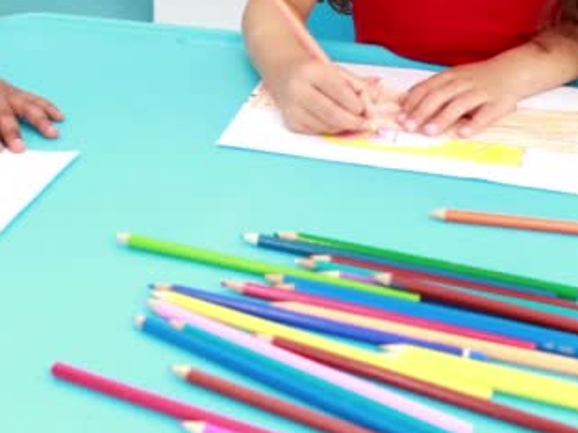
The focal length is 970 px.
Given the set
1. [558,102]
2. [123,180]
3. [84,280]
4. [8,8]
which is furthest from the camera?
[8,8]

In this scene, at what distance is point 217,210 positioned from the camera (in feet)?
1.95

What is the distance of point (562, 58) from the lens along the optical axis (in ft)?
2.84

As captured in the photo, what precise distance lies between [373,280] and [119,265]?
0.14m

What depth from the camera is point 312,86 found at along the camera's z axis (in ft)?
2.38

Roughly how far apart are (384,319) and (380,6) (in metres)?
0.68

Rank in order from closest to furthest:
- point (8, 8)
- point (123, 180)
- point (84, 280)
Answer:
point (84, 280), point (123, 180), point (8, 8)

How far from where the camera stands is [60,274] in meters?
0.52

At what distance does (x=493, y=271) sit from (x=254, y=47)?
385 mm

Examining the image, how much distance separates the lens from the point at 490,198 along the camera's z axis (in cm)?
63

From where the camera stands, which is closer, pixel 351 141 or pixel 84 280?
pixel 84 280

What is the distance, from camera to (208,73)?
0.83 metres

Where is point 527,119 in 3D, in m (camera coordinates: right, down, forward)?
(0.18, -0.08, 0.77)

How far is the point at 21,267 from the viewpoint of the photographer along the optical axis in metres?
0.52

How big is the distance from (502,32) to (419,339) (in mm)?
649

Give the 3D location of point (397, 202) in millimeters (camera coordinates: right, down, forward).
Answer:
(68, -9, 622)

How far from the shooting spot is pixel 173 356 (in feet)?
1.49

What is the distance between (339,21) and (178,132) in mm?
468

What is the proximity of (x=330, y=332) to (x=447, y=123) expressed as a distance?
12.3 inches

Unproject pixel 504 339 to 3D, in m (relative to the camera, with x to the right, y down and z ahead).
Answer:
(0.10, 0.06, 0.47)

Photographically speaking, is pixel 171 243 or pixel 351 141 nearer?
pixel 171 243

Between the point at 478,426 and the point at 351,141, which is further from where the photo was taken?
the point at 351,141

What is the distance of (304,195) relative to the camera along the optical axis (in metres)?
0.62
